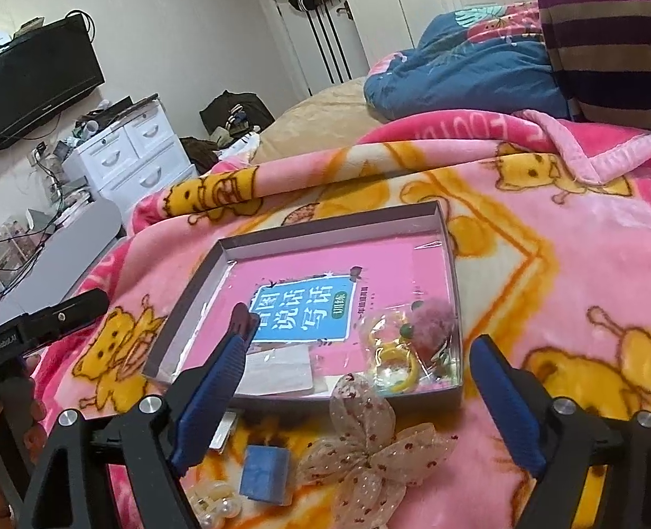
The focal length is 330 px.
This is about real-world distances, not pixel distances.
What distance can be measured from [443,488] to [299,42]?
355.8 cm

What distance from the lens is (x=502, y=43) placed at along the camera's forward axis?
40.7 centimetres

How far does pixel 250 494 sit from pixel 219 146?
6.198 ft

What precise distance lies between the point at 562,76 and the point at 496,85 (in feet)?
0.40

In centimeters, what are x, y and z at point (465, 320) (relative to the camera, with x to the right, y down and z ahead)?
(12.1, 5.0, 26.0)

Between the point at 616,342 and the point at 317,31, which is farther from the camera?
the point at 317,31

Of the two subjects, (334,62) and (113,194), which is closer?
(113,194)

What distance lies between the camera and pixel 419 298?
294mm

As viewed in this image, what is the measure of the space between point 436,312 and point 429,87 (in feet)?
1.57

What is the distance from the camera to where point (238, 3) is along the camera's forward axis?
220.2 centimetres

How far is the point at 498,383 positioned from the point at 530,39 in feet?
1.94

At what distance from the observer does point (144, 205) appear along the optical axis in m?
0.58

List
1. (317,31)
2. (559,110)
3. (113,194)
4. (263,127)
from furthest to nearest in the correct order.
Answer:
(317,31) > (263,127) > (113,194) > (559,110)

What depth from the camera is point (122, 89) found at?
56.12 inches

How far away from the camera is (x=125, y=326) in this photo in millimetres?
433

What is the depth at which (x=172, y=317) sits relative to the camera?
1.147 feet

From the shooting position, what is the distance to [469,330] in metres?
0.25

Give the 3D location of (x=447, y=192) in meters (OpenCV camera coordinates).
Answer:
(0.164, -0.098, 0.410)

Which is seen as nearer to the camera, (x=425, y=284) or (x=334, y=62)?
(x=425, y=284)

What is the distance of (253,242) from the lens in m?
0.43

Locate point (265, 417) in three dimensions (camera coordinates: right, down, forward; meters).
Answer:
(-0.053, 0.130, 0.253)

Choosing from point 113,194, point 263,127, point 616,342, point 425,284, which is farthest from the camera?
point 263,127

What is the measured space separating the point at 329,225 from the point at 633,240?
1.167ft
